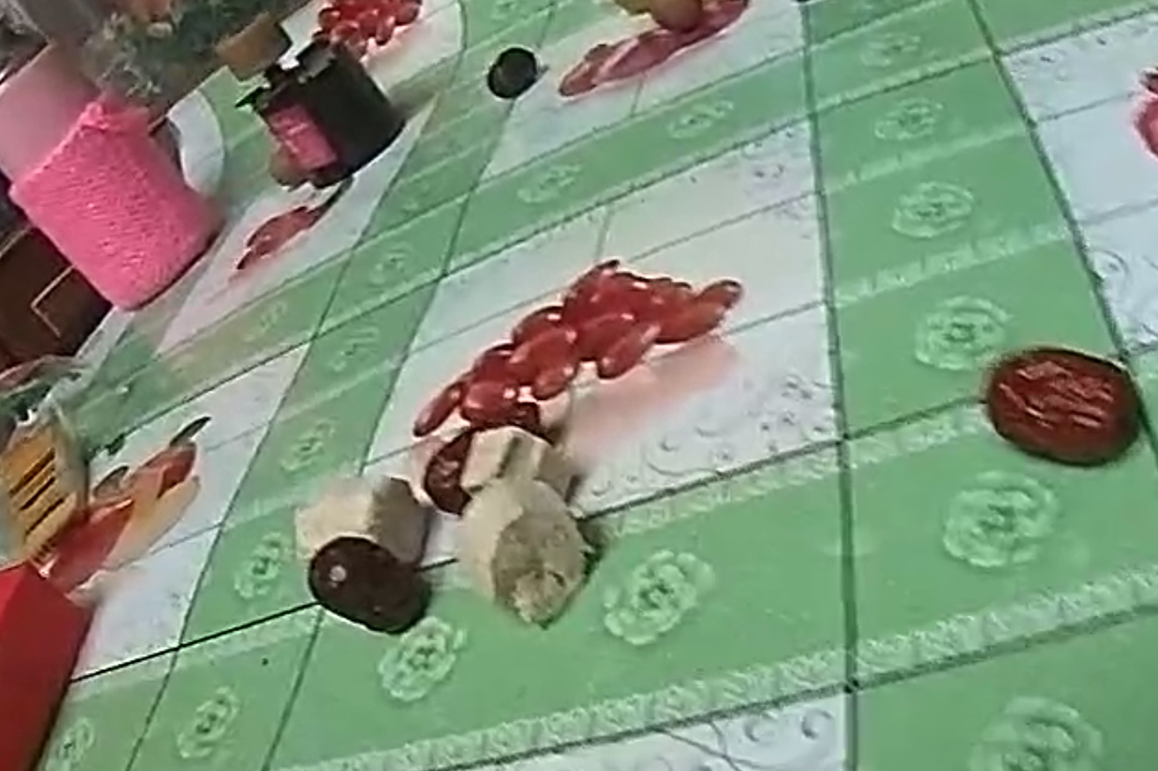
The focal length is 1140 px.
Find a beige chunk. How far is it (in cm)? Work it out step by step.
Pixel: (524, 552)
Edge pixels: (476, 492), (571, 601)
Apparent span = sqrt((571 - 476)^2 + (601 - 492)^2) = 145 px
Actual span ≈ 2.9 cm
Distance = focal length * actual span / apparent span = 1140 * 2.9 / 145 = 22.8 cm
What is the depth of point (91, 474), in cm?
43.7
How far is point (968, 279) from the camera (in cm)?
23.2
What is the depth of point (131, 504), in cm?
38.9
